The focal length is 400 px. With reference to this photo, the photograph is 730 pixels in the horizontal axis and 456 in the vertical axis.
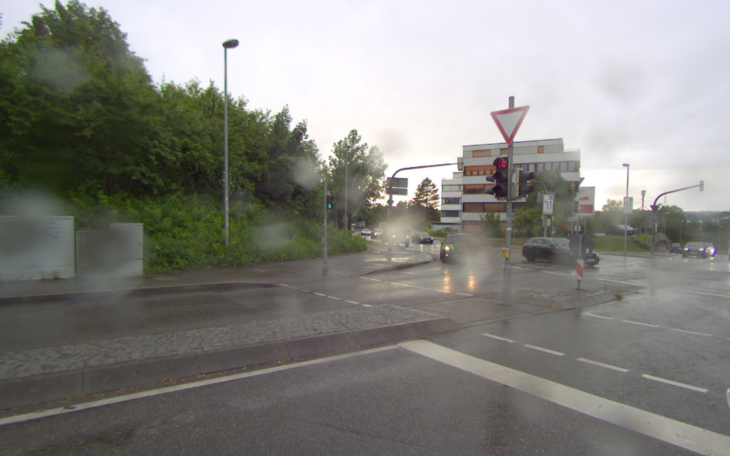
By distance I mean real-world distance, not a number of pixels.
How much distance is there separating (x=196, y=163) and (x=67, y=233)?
7.84 meters

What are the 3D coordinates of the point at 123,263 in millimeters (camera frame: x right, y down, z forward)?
(-6794, 953, 11148)

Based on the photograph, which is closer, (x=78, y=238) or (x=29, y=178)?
(x=78, y=238)

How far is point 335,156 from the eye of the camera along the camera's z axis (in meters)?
59.7

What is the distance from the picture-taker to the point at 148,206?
1405 centimetres

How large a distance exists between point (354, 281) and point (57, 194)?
1005 cm

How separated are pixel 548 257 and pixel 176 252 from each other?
11253 millimetres

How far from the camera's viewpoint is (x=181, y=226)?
14.9 m

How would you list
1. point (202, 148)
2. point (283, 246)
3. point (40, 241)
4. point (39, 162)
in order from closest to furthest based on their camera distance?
1. point (40, 241)
2. point (39, 162)
3. point (202, 148)
4. point (283, 246)

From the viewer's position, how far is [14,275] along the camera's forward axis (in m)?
9.67

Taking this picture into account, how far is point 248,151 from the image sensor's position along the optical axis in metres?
21.4

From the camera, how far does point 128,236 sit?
36.9 ft

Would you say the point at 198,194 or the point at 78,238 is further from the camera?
the point at 198,194

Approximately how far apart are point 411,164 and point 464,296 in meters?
21.4

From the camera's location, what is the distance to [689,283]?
1308 centimetres

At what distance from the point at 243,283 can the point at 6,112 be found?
8908mm

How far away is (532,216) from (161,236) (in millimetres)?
54769

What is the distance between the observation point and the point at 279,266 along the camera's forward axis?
48.8ft

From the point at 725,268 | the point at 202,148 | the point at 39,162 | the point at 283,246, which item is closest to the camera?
the point at 39,162

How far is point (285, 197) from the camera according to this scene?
23466 millimetres

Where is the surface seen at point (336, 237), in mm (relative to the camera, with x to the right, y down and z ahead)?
(-1633, 545, 23188)

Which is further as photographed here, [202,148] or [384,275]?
[202,148]

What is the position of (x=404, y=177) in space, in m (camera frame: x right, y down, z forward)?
(2.90, -3.60, 29.87)
